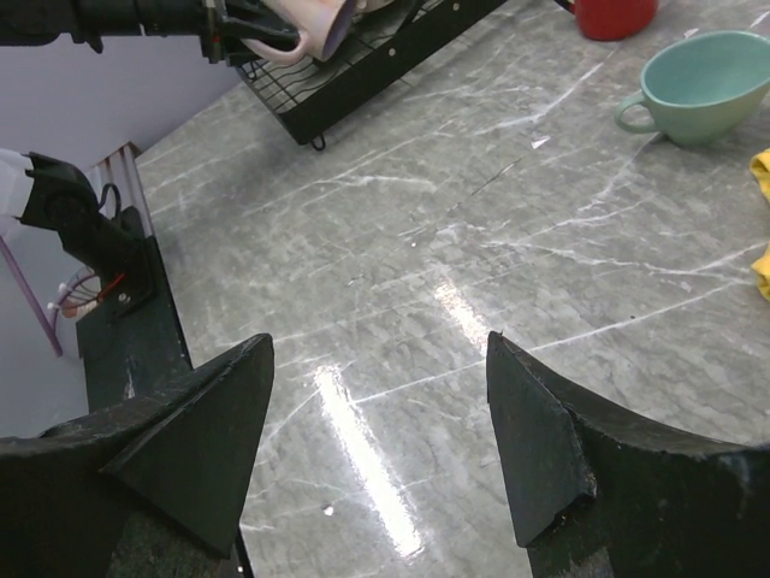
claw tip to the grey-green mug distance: 42.2 cm.
